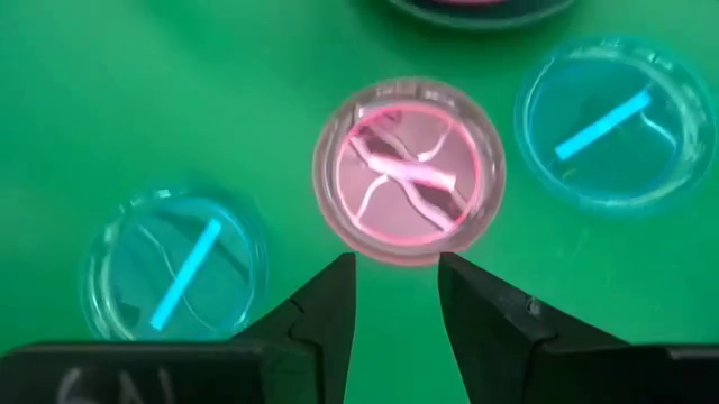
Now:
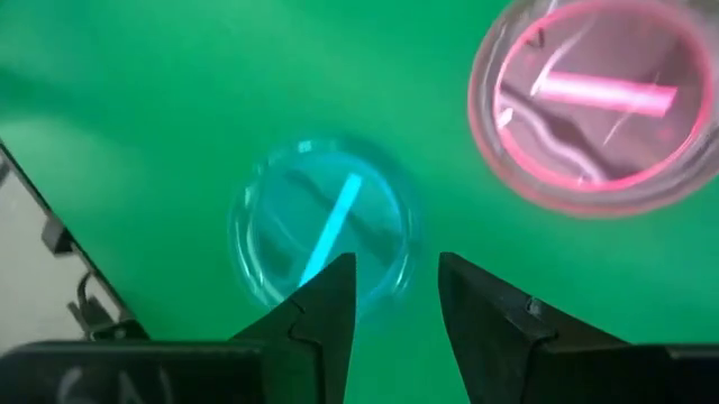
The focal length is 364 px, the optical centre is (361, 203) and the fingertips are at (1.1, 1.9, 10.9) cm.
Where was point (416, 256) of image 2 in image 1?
[262, 297]
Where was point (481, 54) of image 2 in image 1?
[321, 138]
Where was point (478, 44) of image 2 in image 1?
[318, 133]
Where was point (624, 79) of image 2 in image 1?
[424, 164]
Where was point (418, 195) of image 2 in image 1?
[270, 241]
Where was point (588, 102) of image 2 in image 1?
[401, 179]
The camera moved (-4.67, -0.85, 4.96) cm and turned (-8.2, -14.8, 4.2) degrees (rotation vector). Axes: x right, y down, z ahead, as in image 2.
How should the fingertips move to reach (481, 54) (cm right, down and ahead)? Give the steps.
Match in image 1: (321, 138)
Lens distortion: small
Corrected for the turn = (321, 138) rotated by (8.2, 14.8, -4.2) degrees = (409, 82)
Shift in x = 409 - 481 = -72 px
Pixels from centre = 409 - 361 = 48 px
Depth = (focal length · move right - pixels from centre · move ahead) / shift = (364 · (-4.67) - 48 · 4.96) / (-72) = (-1699.88 - 238.08) / (-72) = -1937.96 / (-72) = 26.9 cm
Right of the camera = (x - centre x) · depth / focal length = (481 - 361) · 26.9 / 364 = 8.9 cm
Down from the camera = (y - centre y) · depth / focal length = (54 - 203) · 26.9 / 364 = -11.0 cm
From the fingertips = (right, down, depth) - fingertips = (8.9, -11.0, 26.9) - (1.1, 1.9, 10.9) = (7.8, -12.9, 16.0) cm
Is that point where the fingertips would close? no
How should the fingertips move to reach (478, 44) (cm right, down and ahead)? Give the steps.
Match in image 1: (318, 133)
Lens distortion: small
Corrected for the turn = (318, 133) rotated by (8.2, 14.8, -4.2) degrees = (406, 77)
Shift in x = 406 - 478 = -72 px
Pixels from centre = 406 - 361 = 45 px
Depth = (focal length · move right - pixels from centre · move ahead) / shift = (364 · (-4.67) - 45 · 4.96) / (-72) = (-1699.88 - 223.2) / (-72) = -1923.08 / (-72) = 26.7 cm
Right of the camera = (x - centre x) · depth / focal length = (478 - 361) · 26.7 / 364 = 8.6 cm
Down from the camera = (y - centre y) · depth / focal length = (44 - 203) · 26.7 / 364 = -11.7 cm
From the fingertips = (right, down, depth) - fingertips = (8.6, -11.7, 26.7) - (1.1, 1.9, 10.9) = (7.5, -13.6, 15.8) cm
Is that point where the fingertips would close? no
